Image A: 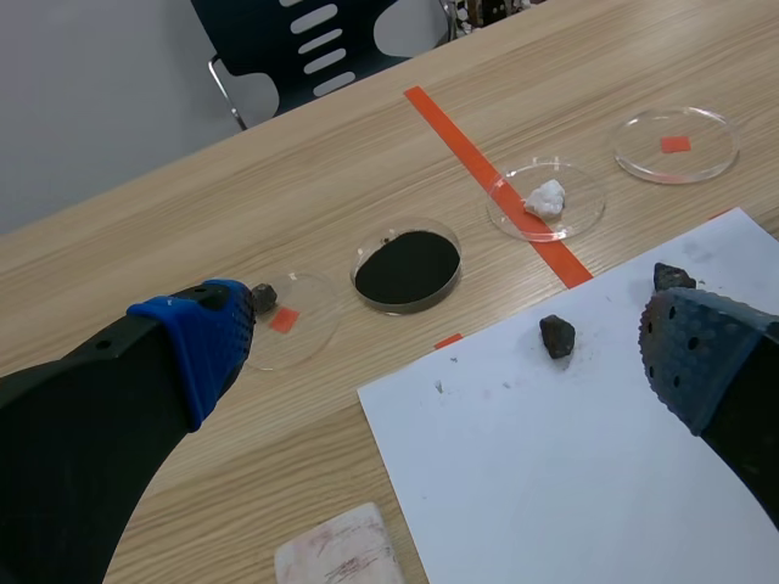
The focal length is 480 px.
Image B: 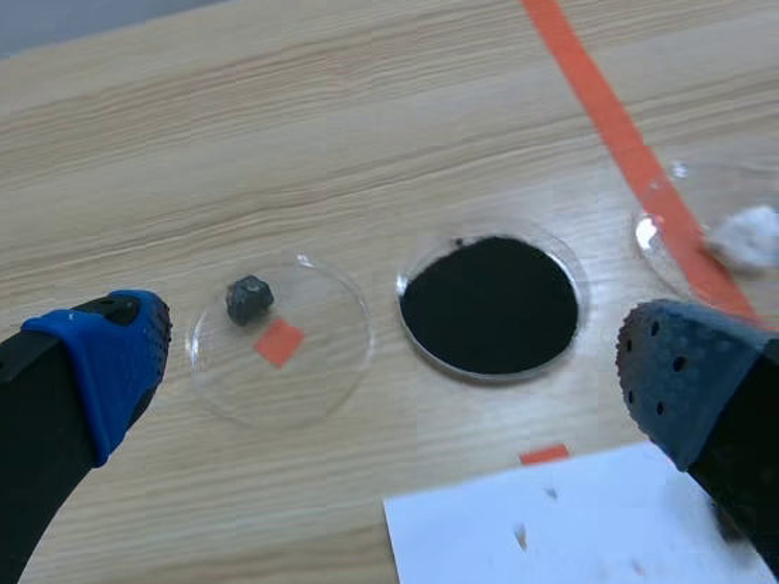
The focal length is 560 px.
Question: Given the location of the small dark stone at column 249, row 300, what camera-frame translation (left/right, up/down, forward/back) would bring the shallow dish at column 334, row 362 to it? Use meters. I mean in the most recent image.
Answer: 0.042m left; 0.031m up; 0.007m forward

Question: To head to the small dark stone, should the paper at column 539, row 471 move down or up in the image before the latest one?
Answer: up

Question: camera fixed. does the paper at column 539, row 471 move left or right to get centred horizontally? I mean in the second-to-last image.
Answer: left

